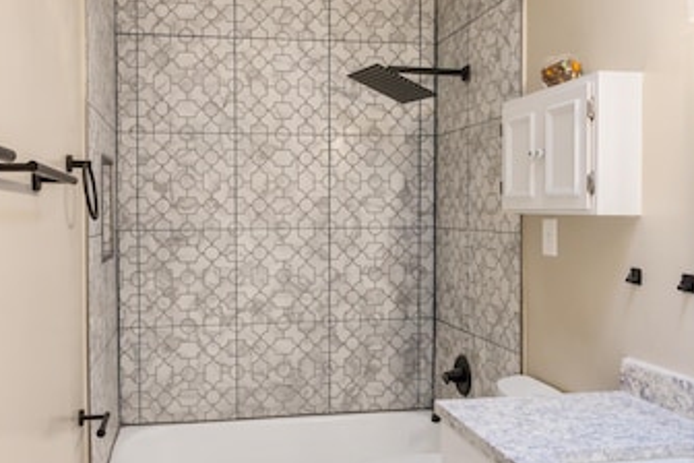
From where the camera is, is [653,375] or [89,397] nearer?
[653,375]

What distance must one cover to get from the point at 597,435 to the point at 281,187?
185cm

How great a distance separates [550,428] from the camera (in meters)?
1.51

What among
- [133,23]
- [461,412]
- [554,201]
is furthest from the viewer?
[133,23]

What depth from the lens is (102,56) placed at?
2394 millimetres

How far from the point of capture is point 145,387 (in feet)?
9.40

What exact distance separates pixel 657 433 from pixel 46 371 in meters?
1.43

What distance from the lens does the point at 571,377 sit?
2.14 metres

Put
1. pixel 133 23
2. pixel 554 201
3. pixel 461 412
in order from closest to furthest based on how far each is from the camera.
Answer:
pixel 461 412
pixel 554 201
pixel 133 23

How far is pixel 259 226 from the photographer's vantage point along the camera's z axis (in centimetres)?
298

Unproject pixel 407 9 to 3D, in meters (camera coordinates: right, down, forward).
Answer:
(0.28, -1.06, 3.13)

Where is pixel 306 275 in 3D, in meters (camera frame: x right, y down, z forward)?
(-0.20, 0.21, 3.05)

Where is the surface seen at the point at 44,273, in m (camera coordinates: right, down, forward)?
(-0.75, 0.10, 1.53)

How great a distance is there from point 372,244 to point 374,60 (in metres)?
0.87

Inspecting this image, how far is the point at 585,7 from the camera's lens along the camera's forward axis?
205cm

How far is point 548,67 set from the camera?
2.11m

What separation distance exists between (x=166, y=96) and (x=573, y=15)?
1.69m

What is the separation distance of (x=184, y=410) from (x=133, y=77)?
1.52 meters

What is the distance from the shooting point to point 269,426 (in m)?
2.97

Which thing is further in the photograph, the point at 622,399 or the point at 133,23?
the point at 133,23

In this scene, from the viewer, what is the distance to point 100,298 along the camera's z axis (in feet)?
7.56

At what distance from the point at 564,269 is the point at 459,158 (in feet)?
2.93

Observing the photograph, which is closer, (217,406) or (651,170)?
(651,170)
